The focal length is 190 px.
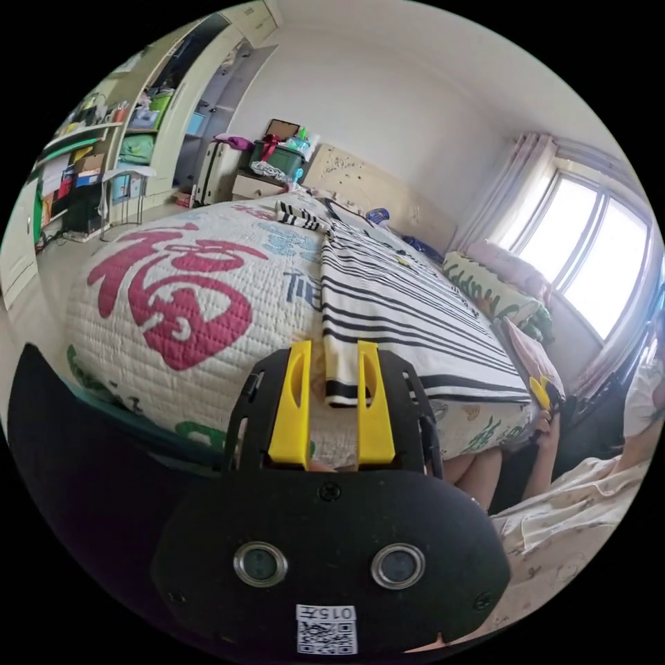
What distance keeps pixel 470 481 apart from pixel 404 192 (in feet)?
10.27

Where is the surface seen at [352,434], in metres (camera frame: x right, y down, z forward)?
(0.022, 0.138, 0.261)

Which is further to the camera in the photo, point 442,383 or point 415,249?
point 415,249

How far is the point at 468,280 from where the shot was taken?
1431mm

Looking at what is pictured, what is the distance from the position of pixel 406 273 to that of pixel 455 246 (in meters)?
2.72

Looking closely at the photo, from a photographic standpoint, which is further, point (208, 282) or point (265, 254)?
point (265, 254)

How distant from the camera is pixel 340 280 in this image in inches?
14.60

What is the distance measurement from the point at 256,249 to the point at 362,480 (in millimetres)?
367

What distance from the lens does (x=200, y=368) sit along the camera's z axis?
185 millimetres

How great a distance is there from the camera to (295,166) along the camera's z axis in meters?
1.62

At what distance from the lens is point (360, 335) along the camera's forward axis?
28.6 centimetres

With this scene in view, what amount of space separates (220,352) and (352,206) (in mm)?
2454

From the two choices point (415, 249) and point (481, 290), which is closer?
point (481, 290)

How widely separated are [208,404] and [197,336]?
79mm

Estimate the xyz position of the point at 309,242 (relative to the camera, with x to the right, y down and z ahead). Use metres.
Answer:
(-0.075, -0.268, 0.505)

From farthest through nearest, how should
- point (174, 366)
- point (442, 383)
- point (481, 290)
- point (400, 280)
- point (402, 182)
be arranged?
1. point (402, 182)
2. point (481, 290)
3. point (400, 280)
4. point (442, 383)
5. point (174, 366)

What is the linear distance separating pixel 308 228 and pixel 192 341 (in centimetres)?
57.0

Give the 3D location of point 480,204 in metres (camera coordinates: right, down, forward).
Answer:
(2.161, -2.007, 2.026)

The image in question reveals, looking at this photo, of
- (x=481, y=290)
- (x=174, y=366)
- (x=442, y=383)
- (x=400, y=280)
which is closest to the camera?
(x=174, y=366)

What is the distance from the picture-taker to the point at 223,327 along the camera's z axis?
20.1 centimetres

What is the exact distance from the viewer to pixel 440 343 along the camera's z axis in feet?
1.18

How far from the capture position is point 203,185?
4.958 feet

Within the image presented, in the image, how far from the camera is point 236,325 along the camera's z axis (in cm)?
21.2
